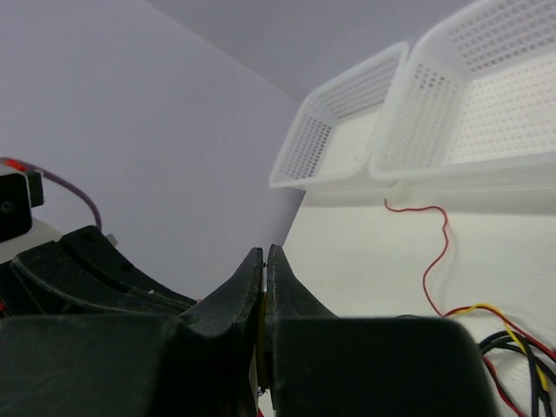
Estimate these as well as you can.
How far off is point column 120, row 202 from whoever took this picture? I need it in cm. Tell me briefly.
Point column 120, row 202 appears at a camera distance of 72.8 cm.
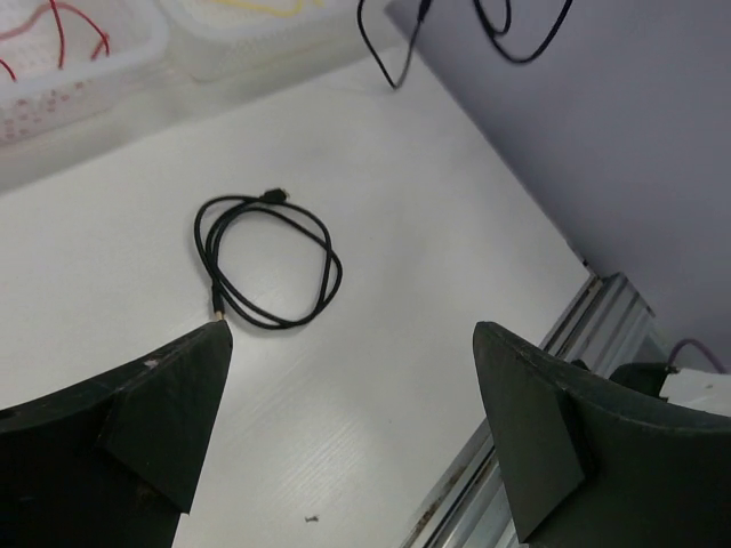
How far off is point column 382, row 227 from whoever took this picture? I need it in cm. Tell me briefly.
Point column 382, row 227 appears at a camera distance of 52.6 cm.
